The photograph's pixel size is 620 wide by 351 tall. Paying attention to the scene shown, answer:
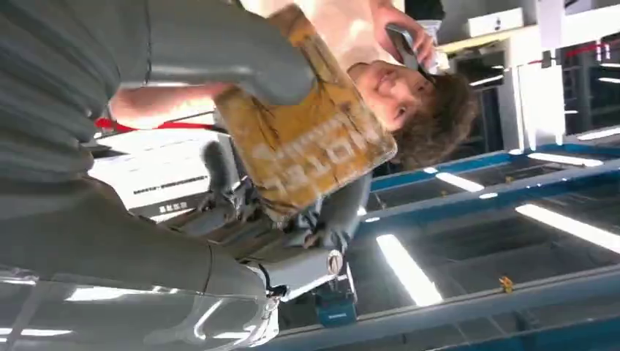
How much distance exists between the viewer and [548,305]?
2.007 m

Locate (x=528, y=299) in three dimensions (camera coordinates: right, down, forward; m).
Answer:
(1.398, 0.779, 2.002)

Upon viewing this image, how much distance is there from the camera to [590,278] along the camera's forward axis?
6.258 feet

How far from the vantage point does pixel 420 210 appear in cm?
320.0

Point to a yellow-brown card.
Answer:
(310,142)

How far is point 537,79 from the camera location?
3.670m

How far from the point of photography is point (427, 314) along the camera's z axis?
2052 mm

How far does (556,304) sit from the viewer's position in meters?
2.000

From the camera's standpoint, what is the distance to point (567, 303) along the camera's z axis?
6.545 feet

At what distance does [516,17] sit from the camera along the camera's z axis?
2.477 m
